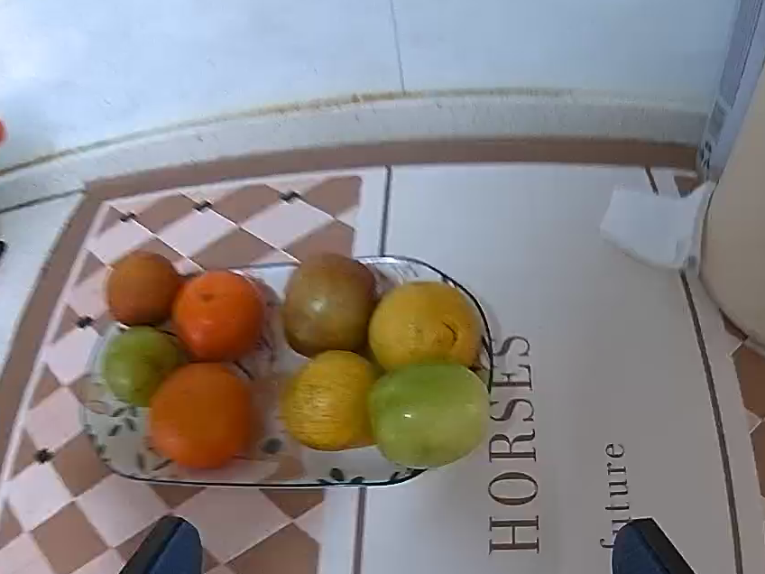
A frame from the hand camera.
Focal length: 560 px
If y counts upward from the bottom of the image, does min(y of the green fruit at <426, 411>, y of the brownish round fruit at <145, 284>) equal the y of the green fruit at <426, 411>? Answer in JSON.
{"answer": "yes"}
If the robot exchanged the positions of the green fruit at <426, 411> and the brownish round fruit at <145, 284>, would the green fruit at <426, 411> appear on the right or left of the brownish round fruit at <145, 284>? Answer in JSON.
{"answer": "left"}
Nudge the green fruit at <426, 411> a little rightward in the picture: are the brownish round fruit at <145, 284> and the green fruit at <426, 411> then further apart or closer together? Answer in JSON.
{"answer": "further apart"}
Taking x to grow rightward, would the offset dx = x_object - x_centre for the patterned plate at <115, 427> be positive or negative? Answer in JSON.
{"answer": "negative"}
